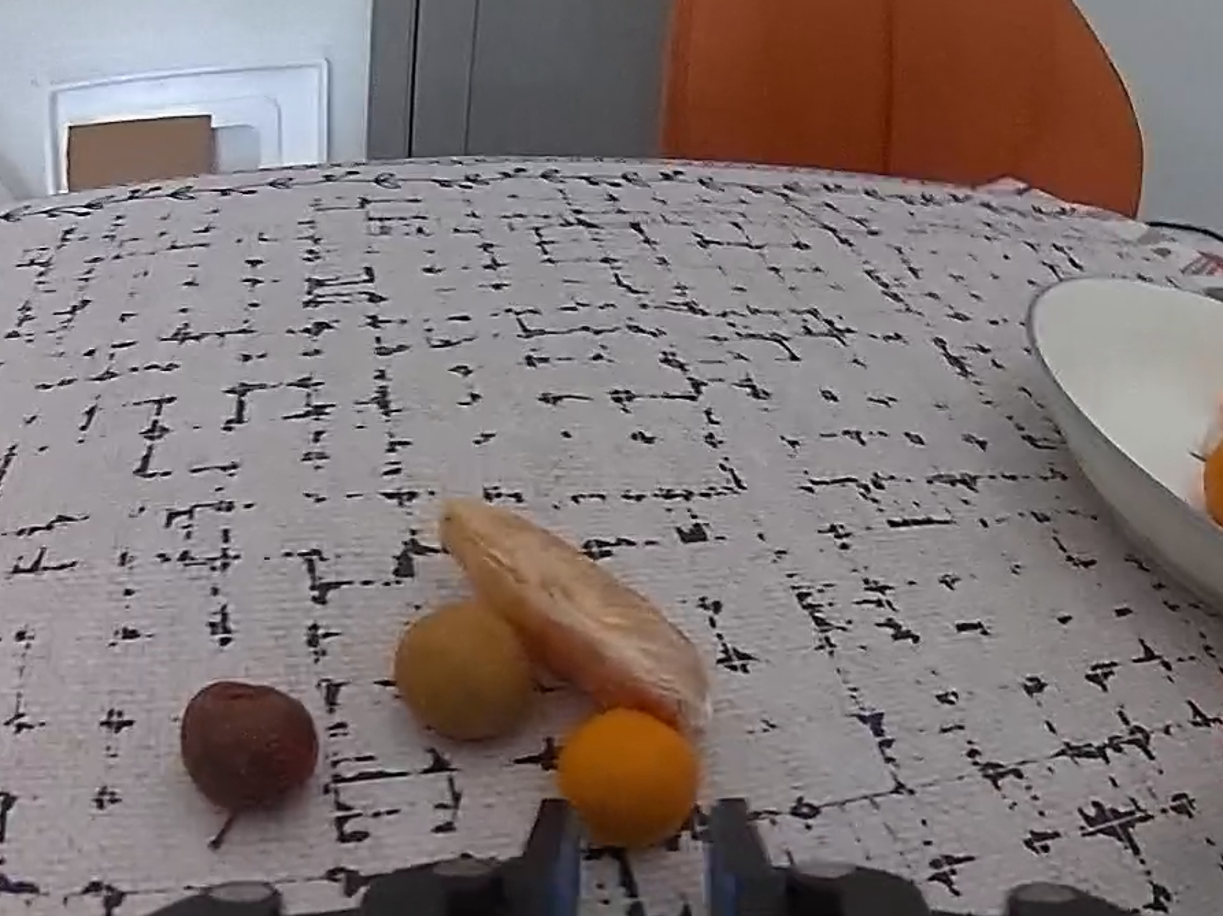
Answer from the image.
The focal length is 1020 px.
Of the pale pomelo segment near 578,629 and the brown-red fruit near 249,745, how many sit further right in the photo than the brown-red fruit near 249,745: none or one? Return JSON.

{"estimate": "one"}

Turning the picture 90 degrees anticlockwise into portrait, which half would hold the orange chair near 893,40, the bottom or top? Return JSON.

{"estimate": "top"}

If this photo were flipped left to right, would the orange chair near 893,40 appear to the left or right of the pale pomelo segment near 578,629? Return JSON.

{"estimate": "left"}

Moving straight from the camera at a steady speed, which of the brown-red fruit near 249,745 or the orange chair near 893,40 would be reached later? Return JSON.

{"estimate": "the orange chair"}

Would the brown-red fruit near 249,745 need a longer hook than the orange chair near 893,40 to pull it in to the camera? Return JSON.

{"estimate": "no"}

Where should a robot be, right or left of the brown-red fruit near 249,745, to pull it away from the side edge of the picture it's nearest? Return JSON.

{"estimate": "right"}

